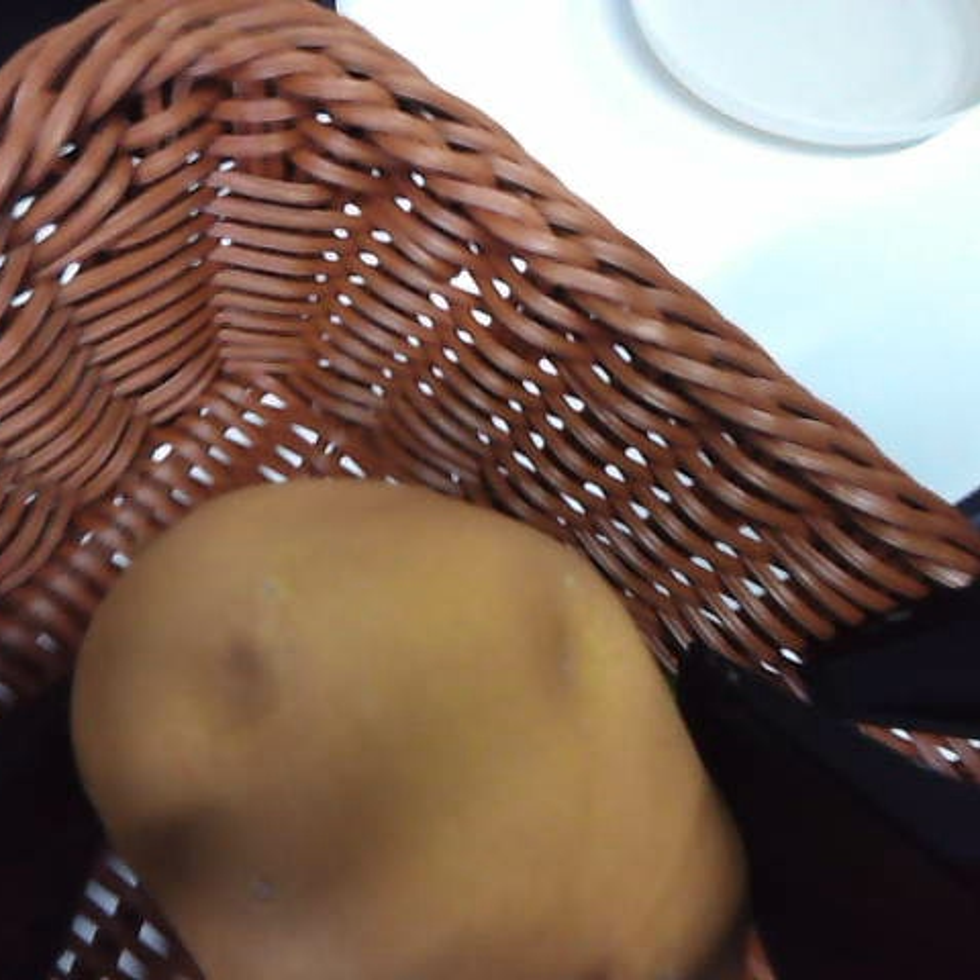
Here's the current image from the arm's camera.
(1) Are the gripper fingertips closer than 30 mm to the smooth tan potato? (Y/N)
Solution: N.
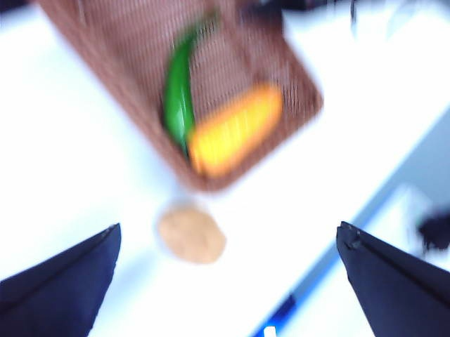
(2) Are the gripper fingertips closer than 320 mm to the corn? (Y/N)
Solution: Y.
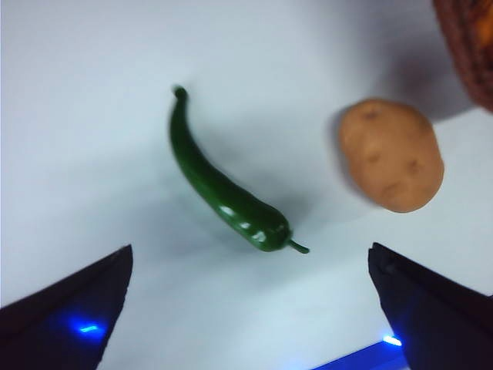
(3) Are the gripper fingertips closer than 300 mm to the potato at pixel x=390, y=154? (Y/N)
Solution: Y.
